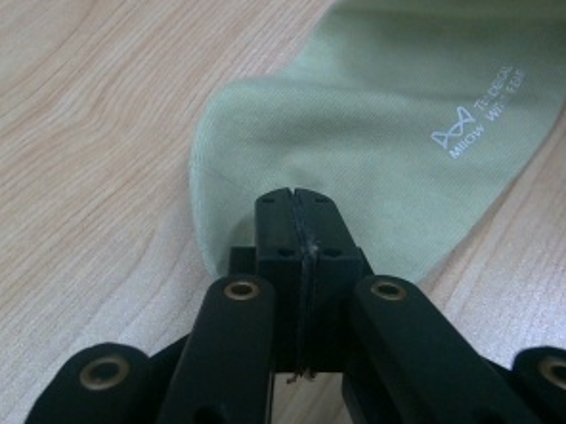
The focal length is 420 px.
nearer the camera, the spot at pixel (109,216) or the spot at pixel (318,386) = the spot at pixel (318,386)
the cloth seen at (301,146) camera range = 10.9 centimetres
the spot at pixel (350,83) depth from viewpoint = 12.0 centimetres
